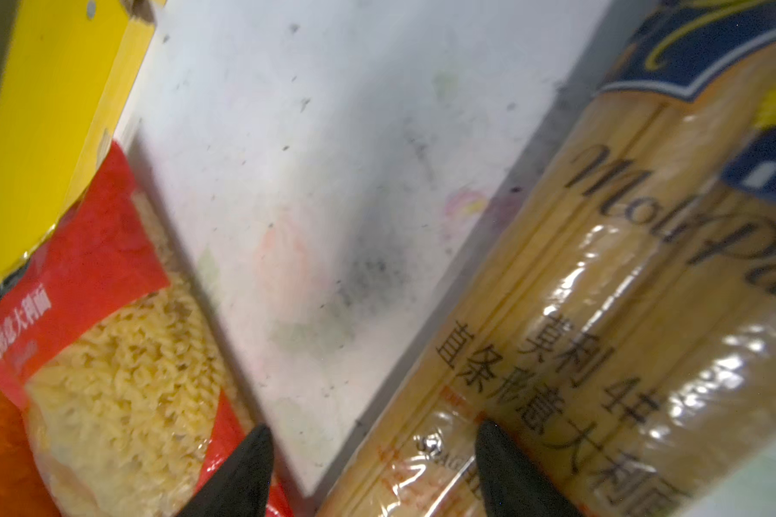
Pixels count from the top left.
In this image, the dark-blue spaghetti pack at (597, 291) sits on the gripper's right.
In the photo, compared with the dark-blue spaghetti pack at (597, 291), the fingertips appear lower.
